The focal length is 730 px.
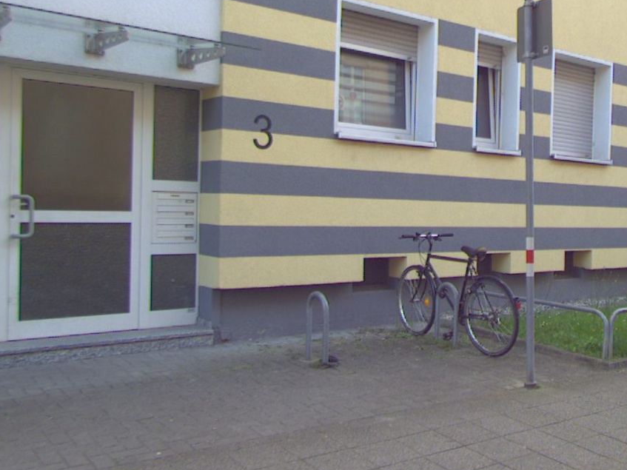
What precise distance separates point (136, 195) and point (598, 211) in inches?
237

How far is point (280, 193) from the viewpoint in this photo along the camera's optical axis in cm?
707

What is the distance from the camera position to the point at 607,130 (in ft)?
31.6

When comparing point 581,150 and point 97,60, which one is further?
point 581,150

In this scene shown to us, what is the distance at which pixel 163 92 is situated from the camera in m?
6.94

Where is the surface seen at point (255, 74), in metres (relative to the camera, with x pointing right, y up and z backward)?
(-0.51, 1.41, -6.89)

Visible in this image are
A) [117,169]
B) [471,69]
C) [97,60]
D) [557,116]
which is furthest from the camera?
[557,116]

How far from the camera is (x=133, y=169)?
22.1 feet

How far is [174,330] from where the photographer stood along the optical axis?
6815mm

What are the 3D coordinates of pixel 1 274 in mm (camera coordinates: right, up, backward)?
(-2398, -292, -6355)

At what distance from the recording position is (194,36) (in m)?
6.64

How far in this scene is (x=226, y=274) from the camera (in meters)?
6.82

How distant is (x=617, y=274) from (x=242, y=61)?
630cm

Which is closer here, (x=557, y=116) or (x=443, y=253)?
(x=443, y=253)

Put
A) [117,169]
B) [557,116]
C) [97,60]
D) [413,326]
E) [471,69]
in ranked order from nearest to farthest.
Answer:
[97,60] < [117,169] < [413,326] < [471,69] < [557,116]

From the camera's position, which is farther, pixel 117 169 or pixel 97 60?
pixel 117 169

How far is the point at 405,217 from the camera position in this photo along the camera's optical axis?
7.86 m

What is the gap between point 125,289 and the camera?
22.4ft

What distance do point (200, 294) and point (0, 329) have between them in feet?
5.31

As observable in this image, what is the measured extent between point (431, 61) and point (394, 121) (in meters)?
0.76

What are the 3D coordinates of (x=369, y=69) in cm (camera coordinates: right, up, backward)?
(63, 176, -812)

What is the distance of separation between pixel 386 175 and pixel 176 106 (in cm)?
214

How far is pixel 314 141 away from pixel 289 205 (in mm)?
662
